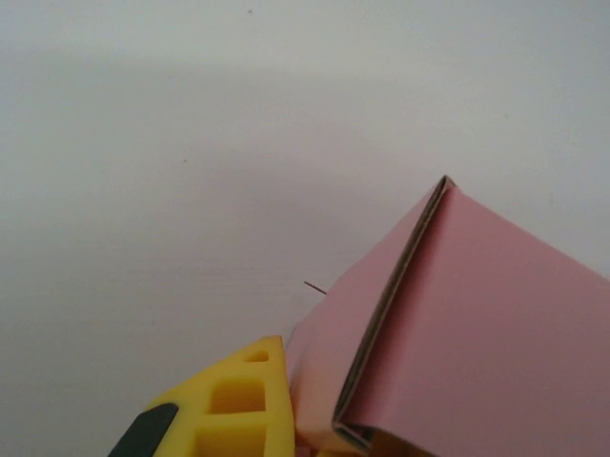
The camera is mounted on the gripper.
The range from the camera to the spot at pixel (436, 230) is 6.0 cm.
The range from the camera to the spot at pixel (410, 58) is 21.2 cm.
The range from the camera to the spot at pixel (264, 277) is 14.4 cm.
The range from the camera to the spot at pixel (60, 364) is 11.9 cm.
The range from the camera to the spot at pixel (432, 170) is 18.4 cm.
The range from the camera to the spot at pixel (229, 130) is 16.6 cm.
